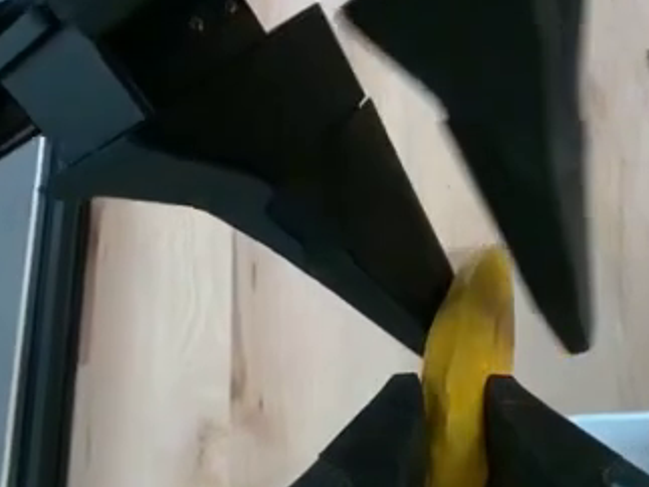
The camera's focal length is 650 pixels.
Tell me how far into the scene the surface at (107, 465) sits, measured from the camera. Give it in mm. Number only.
334
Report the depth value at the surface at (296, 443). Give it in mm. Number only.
294
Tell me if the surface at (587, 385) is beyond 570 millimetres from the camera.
no
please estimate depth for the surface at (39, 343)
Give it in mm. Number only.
361
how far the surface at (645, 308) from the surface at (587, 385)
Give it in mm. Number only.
39
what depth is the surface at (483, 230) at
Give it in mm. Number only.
292
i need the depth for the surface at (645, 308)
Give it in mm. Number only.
250
